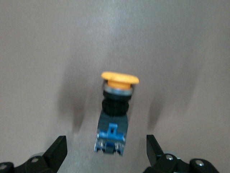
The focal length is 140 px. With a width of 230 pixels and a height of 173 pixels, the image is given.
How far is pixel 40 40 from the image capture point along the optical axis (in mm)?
161

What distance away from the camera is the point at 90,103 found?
16.8 cm

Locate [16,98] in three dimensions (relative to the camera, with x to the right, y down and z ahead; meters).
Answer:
(-0.119, 0.014, 0.166)

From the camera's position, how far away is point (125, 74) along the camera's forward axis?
0.545ft

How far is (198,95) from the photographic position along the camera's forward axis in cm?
17.0

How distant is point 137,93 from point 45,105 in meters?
0.113

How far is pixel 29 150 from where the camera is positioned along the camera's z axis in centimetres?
17.2

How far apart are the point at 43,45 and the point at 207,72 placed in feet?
0.652

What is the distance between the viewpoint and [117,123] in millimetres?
137

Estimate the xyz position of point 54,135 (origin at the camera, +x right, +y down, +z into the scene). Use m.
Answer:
(-0.075, 0.059, 0.171)

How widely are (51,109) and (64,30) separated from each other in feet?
0.311

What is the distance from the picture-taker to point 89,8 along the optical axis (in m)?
0.160

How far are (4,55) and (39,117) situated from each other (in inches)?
3.27

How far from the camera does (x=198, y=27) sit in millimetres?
163
